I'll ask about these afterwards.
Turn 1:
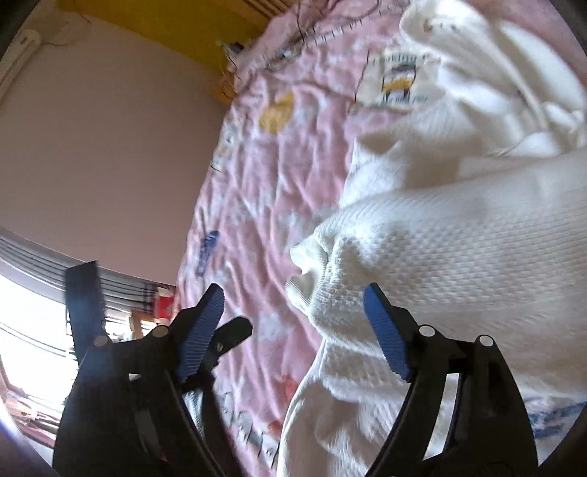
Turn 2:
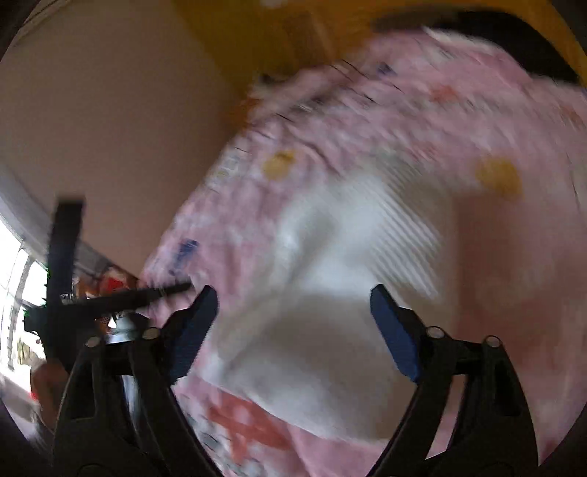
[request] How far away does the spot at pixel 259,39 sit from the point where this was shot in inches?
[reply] Looks like 42.6 inches.
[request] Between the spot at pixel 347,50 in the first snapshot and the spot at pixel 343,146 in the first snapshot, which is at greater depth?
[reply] The spot at pixel 347,50 in the first snapshot.
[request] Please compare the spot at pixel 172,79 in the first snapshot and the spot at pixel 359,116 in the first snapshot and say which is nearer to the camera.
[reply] The spot at pixel 359,116 in the first snapshot is nearer.
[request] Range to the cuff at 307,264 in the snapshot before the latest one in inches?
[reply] It's 10.7 inches away.
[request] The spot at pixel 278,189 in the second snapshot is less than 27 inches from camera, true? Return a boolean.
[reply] true
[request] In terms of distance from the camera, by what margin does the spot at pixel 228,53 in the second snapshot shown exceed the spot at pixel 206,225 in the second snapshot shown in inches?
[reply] 26.8 inches farther.
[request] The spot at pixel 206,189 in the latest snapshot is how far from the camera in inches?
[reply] 28.0 inches.
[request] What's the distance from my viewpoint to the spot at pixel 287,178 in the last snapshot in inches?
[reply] Close to 21.4 inches.
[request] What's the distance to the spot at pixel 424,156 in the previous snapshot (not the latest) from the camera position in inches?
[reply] It's 7.1 inches away.
